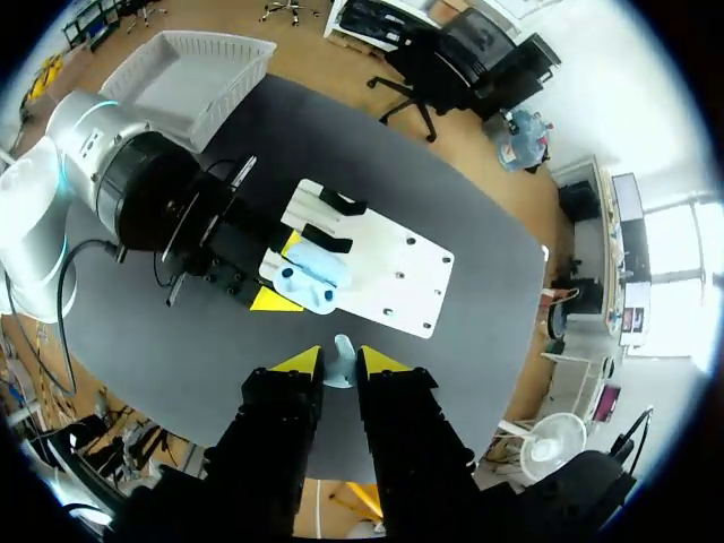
[request] distance camera pixel (x=190, y=268)
Roughly is fine.
[reply] 15 centimetres
[request] Out of the case @ (x=311, y=277) and pixel (x=246, y=321), which one is the farther away?
[reply] Pixel (x=246, y=321)
[request] Kindly provide the distance between the case @ (x=311, y=277) and pixel (x=458, y=210). Roughly is fine.
[reply] 38 centimetres
[request] I want the depth gap: how far behind pixel (x=189, y=324) is pixel (x=458, y=210)? Roughly is fine.
[reply] 15 centimetres
